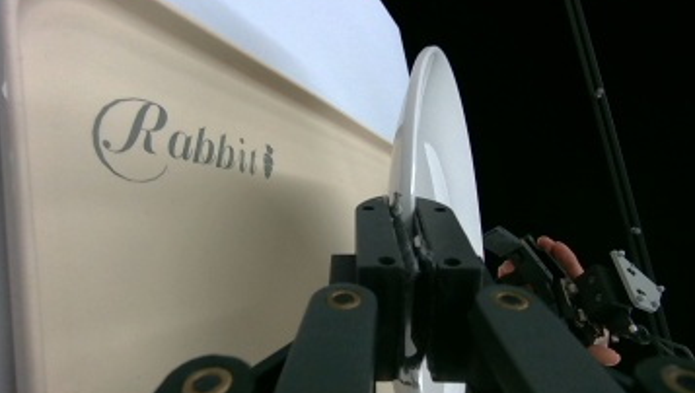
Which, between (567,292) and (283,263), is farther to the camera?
(567,292)

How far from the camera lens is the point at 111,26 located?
0.491 feet

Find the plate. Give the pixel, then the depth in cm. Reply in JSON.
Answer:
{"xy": [431, 146], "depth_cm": 22.9}

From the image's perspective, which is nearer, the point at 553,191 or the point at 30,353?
the point at 30,353

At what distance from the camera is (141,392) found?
13.2 cm

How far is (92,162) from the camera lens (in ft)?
0.436

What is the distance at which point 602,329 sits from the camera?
1.138ft

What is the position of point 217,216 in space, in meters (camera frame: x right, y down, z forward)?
(-0.055, 0.009, 0.181)

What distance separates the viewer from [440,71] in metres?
0.215

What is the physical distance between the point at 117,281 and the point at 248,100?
11.8 centimetres

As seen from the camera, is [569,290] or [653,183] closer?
[569,290]

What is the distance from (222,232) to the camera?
0.600ft

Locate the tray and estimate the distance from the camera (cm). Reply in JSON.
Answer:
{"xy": [148, 263], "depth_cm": 14.4}

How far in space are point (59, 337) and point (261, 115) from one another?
144 millimetres

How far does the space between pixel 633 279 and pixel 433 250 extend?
0.370m

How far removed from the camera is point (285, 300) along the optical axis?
0.715 ft

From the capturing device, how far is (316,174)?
280 millimetres

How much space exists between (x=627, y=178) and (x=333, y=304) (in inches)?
44.82

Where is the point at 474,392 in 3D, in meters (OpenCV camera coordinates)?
(0.022, 0.035, 0.073)
